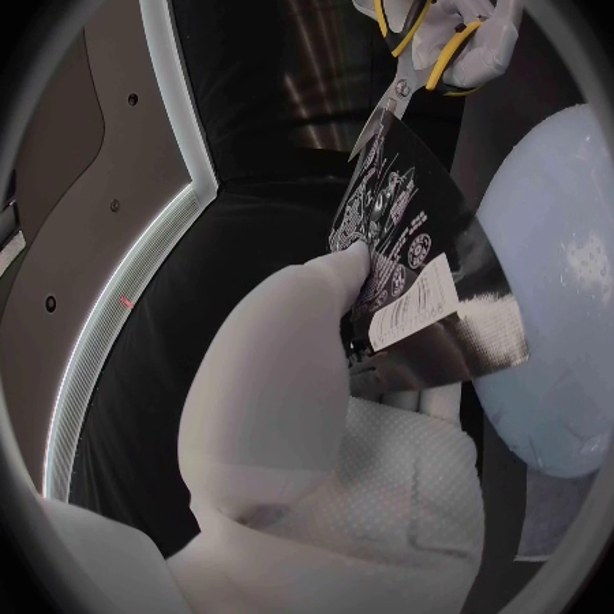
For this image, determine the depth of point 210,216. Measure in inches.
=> 47.5 inches
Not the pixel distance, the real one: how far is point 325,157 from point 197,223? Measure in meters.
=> 0.981 meters
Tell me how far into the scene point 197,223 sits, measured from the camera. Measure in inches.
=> 47.1 inches
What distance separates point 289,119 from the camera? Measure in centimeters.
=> 84.0 centimeters
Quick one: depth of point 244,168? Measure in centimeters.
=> 115.4 centimeters
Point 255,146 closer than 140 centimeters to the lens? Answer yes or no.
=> yes
